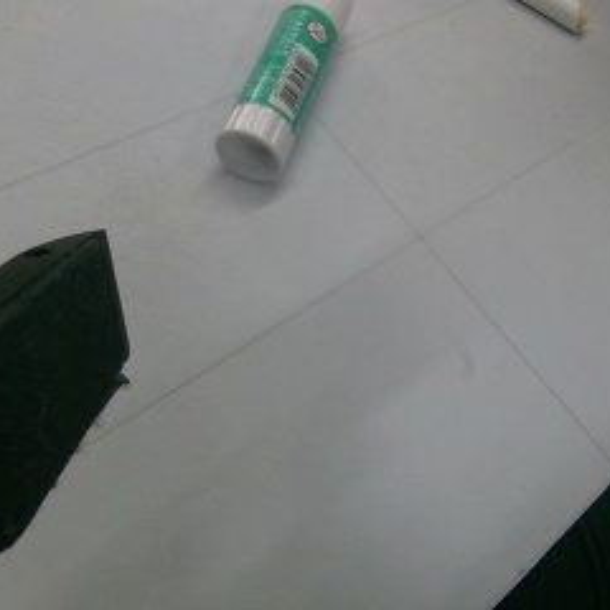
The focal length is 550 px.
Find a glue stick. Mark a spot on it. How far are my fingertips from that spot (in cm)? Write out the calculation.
Where the fingertips would meet: pixel (377, 281), depth ~ 10.8 cm
Glue stick: pixel (283, 85), depth ~ 19.7 cm
Ahead = object depth - fingertip depth = 19.7 - 10.8 = 8.9 cm
Right of the fingertips ~ -3.0 cm
Down from the fingertips ~ -7.4 cm
Distance = sqrt(ahead**2 + right**2 + down**2) = sqrt(8.9**2 + (-3.0)**2 + (-7.4)**2) = 12.0 cm
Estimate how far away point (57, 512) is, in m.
0.149
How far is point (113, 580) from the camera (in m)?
0.145
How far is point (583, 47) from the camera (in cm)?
27.8
